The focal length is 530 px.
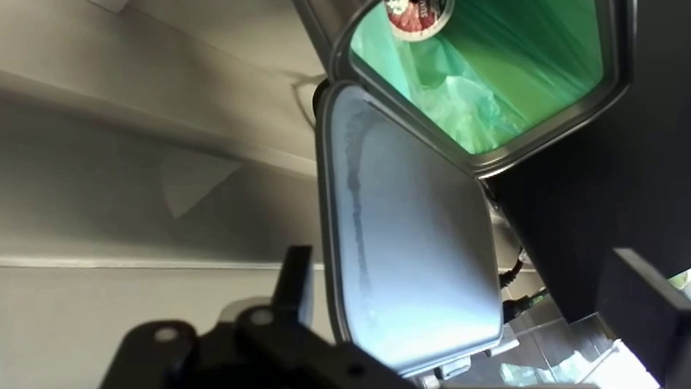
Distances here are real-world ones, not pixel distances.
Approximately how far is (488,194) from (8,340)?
38.2cm

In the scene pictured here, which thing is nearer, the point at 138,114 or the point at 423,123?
the point at 423,123

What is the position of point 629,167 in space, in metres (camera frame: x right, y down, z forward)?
(0.232, -0.022, 0.434)

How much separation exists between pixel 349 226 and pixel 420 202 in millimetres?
77

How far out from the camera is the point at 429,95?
0.313 meters

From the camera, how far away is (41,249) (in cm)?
25.3

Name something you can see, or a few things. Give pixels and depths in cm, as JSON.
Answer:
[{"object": "lid", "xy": [412, 235], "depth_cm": 23.2}]

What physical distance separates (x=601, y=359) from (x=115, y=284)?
41.94 inches

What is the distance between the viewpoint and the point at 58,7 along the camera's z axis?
33.4 cm

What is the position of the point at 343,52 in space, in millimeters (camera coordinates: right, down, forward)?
(-1, -51, 196)

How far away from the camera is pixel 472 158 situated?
0.362m

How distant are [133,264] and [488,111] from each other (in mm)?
251

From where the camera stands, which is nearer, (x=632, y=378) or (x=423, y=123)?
(x=423, y=123)

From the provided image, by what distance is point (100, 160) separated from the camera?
12.13 inches

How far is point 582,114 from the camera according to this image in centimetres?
35.7

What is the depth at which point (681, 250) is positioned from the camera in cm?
40.9

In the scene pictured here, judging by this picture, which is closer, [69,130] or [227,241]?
[69,130]

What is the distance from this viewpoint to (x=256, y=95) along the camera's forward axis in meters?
0.472
